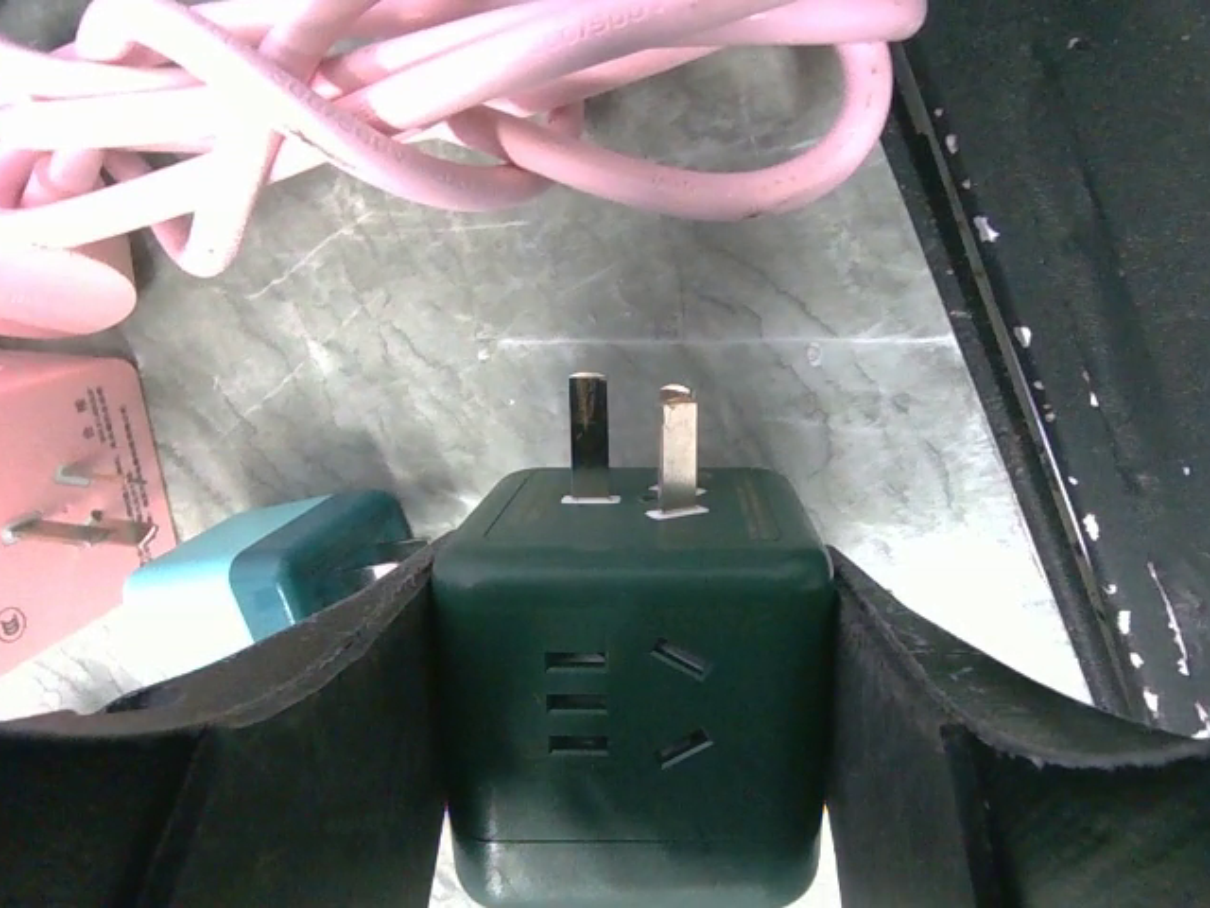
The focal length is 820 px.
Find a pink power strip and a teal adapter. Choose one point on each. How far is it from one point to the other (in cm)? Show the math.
Pink power strip: at (23, 483), depth: about 17.2 cm
Teal adapter: at (634, 591), depth: about 10.8 cm
Gap in the image plane: about 13.4 cm
Depth gap = 17.2 - 10.8 = 6.4 cm
Distance = sqrt(gap in the image plane^2 + depth gap^2) = sqrt(13.4^2 + 6.4^2) = 14.8 cm
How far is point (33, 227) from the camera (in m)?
0.14
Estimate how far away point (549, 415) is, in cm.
17.8
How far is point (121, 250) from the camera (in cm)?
17.6
